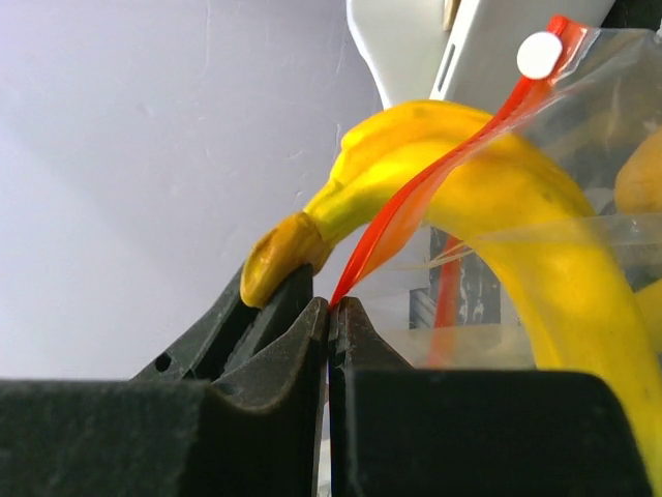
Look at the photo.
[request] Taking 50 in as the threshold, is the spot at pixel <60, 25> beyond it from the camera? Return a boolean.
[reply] false
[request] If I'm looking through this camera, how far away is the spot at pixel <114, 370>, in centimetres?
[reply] Looks like 72.5 cm.
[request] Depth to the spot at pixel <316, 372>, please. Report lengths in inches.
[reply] Depth: 4.1 in.
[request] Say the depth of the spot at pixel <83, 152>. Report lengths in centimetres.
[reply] Roughly 63.5 cm.
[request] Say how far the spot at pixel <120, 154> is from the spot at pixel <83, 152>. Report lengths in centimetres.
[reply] Just about 4.7 cm.
